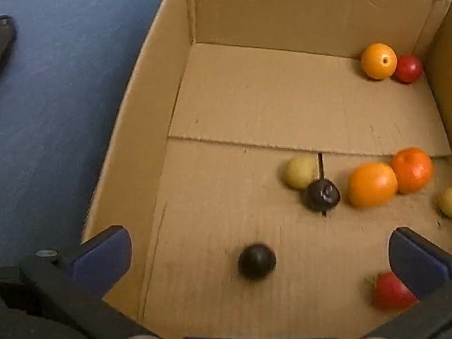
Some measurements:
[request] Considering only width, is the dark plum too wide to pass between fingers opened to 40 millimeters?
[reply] No.
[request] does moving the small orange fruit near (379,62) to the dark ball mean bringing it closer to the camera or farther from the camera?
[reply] Closer.
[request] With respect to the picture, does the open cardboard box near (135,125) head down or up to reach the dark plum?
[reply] Down.
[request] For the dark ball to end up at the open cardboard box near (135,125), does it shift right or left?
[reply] Left.
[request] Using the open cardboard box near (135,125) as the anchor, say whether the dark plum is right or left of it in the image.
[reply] Right.
